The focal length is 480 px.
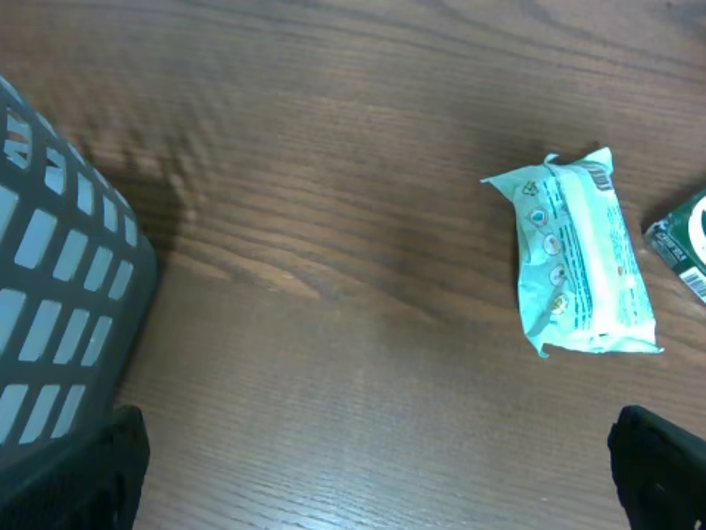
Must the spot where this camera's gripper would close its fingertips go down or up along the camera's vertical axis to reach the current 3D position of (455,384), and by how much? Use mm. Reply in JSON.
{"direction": "down", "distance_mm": 36}

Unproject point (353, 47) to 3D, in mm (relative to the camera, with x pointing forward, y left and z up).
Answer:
(352, -1, 160)

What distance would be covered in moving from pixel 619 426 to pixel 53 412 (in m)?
0.24

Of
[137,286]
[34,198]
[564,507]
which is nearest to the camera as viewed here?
[34,198]

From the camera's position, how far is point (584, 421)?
0.26 meters

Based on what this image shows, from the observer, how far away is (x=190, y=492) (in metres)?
0.28

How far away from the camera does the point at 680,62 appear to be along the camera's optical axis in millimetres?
315

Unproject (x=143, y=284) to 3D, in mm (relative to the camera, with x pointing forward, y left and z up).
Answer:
(293, 126, -12)

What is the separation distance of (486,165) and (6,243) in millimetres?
259

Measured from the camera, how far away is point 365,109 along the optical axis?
336 mm

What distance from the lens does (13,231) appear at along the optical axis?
0.603 feet

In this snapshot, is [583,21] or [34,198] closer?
[34,198]

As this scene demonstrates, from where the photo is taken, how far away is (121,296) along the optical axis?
266 millimetres

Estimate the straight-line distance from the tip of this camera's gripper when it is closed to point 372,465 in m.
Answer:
0.19

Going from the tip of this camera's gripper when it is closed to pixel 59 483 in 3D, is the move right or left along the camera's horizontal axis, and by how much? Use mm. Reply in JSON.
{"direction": "left", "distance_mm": 50}

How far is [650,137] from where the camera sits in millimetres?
302

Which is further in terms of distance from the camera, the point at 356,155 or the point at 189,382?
the point at 356,155

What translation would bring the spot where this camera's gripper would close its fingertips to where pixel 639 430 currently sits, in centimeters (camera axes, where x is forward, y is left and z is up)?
(-1.5, -4.6, 0.5)

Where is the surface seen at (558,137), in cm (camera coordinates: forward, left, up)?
(31.1, -13.7, 8.5)

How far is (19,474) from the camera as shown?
2.82 inches

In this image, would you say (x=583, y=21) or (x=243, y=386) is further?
(x=583, y=21)

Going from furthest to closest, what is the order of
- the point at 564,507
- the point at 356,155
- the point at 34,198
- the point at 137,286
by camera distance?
the point at 356,155
the point at 137,286
the point at 564,507
the point at 34,198

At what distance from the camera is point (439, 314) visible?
0.29 meters

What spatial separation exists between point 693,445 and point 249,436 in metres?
0.25

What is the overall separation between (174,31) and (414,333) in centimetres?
29.8

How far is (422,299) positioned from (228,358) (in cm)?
12.5

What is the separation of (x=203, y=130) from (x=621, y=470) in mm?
334
